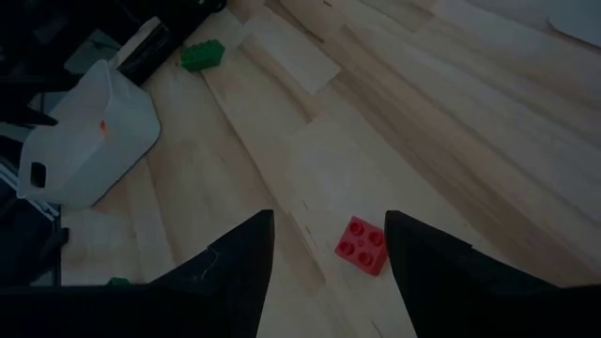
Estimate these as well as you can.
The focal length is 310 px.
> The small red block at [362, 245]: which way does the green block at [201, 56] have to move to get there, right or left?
Right
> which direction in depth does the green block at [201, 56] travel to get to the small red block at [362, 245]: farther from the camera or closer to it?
Closer
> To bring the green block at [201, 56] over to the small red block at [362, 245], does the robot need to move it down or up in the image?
Down
